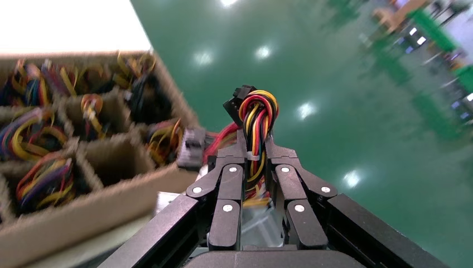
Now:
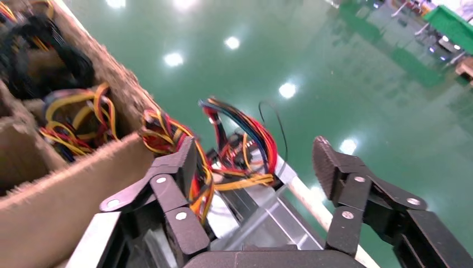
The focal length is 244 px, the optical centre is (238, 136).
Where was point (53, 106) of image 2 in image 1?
[154, 134]
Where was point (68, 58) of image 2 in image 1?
[159, 97]
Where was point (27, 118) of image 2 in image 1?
[137, 136]
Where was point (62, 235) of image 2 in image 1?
[140, 205]
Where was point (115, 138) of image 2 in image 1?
[178, 154]
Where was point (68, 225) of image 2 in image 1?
[145, 201]
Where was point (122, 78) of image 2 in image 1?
[190, 118]
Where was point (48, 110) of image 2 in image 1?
[152, 136]
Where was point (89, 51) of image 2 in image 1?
[172, 96]
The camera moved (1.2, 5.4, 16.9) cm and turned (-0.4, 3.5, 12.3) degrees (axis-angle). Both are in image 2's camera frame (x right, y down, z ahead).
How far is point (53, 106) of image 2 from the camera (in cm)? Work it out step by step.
Same point in image 1: (154, 134)
Lens distortion: small
With the camera's turn undone = (154, 134) rotated by (0.4, -3.5, -12.3) degrees = (138, 152)
Shift in x = 138 − 53 = 85 px
Pixels from centre = 138 − 238 = -100 px
Depth = (focal length × move right − pixels from centre × move ahead) / shift = (244 × 1.2 − (-100) × 16.9) / 85 = (292.8 − (-1690)) / 85 = 1982.8 / 85 = 23.3 cm
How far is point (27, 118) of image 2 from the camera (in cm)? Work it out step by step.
Same point in image 1: (137, 136)
Lens distortion: small
With the camera's turn undone = (137, 136) rotated by (0.4, -3.5, -12.3) degrees = (121, 158)
Shift in x = 121 − 27 = 94 px
Pixels from centre = 121 − 238 = -117 px
Depth = (focal length × move right − pixels from centre × move ahead) / shift = (244 × 1.2 − (-117) × 16.9) / 94 = (292.8 − (-1977.3)) / 94 = 2270.1 / 94 = 24.1 cm
